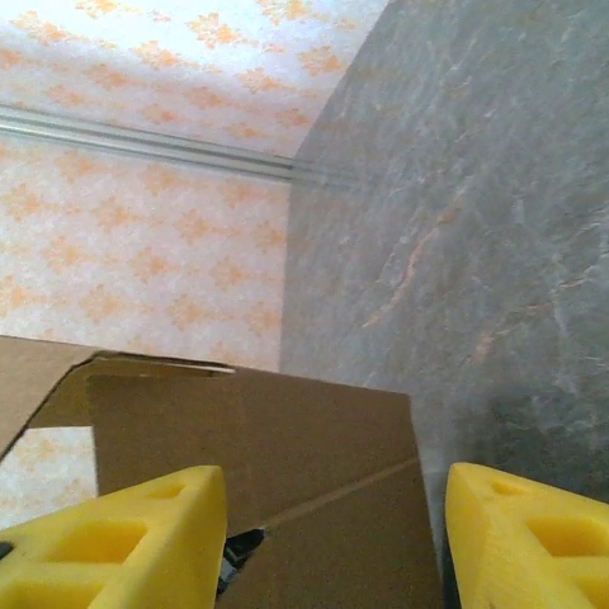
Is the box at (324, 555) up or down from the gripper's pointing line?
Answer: Go down.
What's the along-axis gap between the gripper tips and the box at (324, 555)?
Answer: That'd be 6.4cm.
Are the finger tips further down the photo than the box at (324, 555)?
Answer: No.
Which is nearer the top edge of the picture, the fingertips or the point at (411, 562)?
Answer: The fingertips are closer to the top edge than the point at (411, 562).
